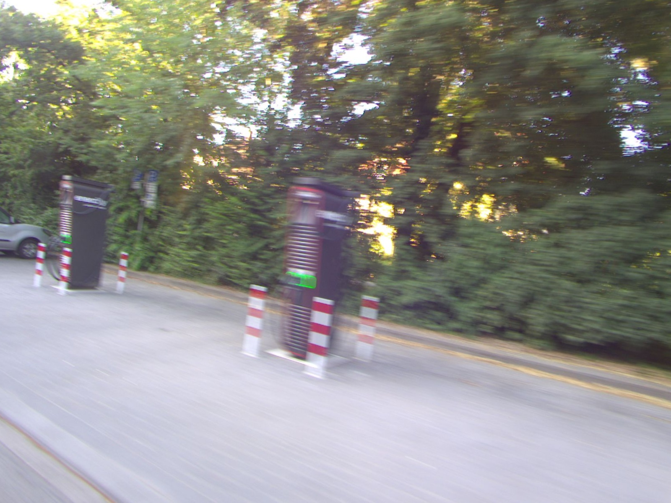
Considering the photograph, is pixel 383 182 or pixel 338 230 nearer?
pixel 338 230

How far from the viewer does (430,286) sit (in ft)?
28.1

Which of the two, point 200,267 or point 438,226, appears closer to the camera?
point 438,226

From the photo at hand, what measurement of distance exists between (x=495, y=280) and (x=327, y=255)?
3.85 metres

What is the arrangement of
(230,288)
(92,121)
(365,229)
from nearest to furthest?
(365,229)
(230,288)
(92,121)

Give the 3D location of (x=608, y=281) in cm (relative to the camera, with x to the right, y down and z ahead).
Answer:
(458, 48, 686)

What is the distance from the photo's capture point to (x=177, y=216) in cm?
1290

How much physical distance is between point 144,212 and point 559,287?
12.4 meters

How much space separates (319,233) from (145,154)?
10720mm

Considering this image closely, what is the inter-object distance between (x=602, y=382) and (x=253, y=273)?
8.18m

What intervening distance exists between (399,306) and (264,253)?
401 cm

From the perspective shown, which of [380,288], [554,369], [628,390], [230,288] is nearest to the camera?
[628,390]

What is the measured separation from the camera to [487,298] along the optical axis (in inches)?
323

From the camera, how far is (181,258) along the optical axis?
12.6m

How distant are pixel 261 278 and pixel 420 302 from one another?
178 inches

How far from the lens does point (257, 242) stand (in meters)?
11.0

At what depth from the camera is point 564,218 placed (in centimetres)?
732

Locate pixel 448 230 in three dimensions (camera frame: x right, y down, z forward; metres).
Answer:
(2.53, -0.45, 9.21)

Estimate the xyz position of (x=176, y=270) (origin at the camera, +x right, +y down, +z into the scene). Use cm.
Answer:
(-493, 59, 1296)

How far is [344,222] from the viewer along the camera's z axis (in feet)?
19.3

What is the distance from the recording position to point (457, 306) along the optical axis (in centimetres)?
821

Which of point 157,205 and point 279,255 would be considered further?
point 157,205

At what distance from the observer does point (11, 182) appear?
1963cm
